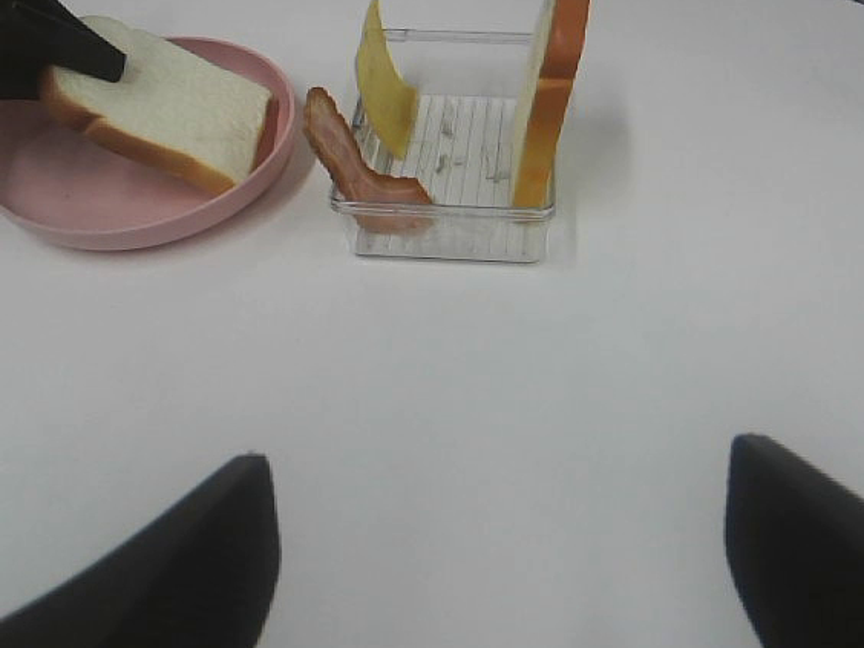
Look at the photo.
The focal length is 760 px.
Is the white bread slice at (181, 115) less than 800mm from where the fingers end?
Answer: Yes.
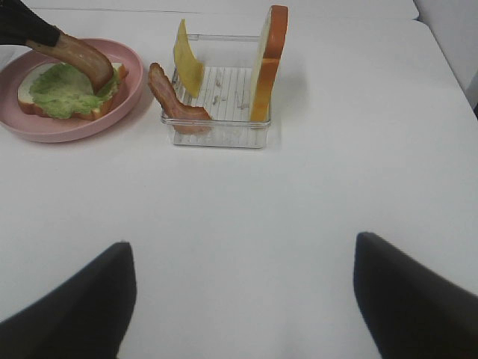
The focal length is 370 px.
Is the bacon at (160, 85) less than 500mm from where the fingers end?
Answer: Yes.
